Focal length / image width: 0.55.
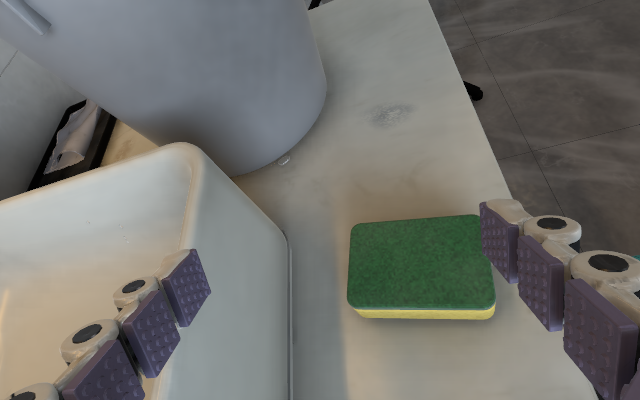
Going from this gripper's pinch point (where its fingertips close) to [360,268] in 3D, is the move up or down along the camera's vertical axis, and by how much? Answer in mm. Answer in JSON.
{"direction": "down", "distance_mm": 28}

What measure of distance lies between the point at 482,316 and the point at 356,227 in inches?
4.08

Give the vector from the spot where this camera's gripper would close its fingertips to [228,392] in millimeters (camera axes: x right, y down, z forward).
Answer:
(-56, 83, 45)

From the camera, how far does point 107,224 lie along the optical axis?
0.30 meters

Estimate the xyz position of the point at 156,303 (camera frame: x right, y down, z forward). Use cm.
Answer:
(-5.4, 3.4, 11.9)

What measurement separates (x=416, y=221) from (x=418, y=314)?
0.211 ft

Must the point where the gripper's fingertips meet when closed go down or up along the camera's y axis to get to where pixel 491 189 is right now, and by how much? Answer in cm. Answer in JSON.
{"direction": "up", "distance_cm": 2.9}

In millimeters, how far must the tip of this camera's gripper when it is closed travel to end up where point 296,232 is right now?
186

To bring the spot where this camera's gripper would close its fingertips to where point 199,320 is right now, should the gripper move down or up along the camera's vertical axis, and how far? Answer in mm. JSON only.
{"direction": "down", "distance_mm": 42}

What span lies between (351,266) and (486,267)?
0.09m

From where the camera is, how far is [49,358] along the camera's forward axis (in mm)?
303

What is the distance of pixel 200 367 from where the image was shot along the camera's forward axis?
177 mm

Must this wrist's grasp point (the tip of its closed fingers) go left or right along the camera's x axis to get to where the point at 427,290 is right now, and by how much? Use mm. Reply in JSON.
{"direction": "right", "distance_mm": 63}

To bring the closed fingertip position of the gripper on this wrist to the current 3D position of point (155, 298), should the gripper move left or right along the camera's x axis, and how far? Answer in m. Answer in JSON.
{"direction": "left", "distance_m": 0.062}

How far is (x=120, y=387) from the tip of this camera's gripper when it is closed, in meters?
0.09

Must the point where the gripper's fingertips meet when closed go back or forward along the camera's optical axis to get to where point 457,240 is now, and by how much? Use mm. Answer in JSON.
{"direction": "forward", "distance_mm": 93}

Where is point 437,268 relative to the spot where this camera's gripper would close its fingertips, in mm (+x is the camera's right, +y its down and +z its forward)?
(71, 25, 88)

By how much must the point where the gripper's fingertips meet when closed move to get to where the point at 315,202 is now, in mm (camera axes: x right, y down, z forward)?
(-11, -18, 193)

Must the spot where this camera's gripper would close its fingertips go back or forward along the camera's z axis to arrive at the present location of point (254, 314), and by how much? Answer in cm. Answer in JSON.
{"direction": "forward", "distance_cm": 9.0}

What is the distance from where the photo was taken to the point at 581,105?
3.855ft
